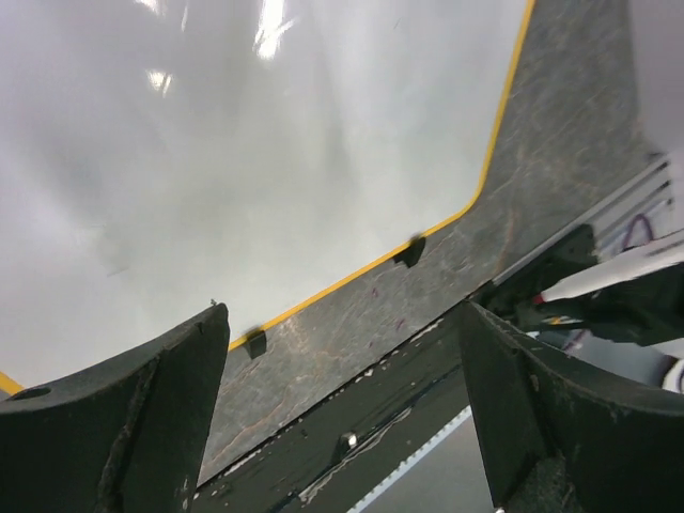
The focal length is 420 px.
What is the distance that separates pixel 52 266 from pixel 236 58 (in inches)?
4.63

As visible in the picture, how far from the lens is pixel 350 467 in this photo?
0.388 m

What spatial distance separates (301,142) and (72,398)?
171 millimetres

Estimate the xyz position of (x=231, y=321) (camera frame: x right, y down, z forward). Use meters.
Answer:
(-0.076, 0.041, 0.272)

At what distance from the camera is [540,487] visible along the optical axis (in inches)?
3.41

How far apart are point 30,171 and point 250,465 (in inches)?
10.88

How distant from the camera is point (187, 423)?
112mm

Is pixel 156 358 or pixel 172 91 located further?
pixel 172 91

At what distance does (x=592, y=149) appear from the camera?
514 mm

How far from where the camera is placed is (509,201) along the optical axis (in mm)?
451

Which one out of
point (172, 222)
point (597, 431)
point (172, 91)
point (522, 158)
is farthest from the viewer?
point (522, 158)

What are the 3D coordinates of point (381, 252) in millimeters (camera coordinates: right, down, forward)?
(26, -4, 332)

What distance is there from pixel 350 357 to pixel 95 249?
23.9 centimetres

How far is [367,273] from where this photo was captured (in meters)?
0.370

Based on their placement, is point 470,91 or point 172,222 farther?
point 470,91

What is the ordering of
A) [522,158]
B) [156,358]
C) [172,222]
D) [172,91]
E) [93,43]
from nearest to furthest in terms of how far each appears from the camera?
[156,358]
[93,43]
[172,91]
[172,222]
[522,158]

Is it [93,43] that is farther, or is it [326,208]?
[326,208]

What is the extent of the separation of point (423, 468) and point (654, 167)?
52.8 centimetres

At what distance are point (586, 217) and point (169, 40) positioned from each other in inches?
20.69

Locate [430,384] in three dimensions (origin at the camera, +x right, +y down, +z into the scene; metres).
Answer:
(0.083, 0.129, 0.426)

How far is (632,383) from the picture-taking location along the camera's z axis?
7.8 centimetres

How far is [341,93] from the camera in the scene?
21.3 cm

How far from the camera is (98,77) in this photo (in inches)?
5.72
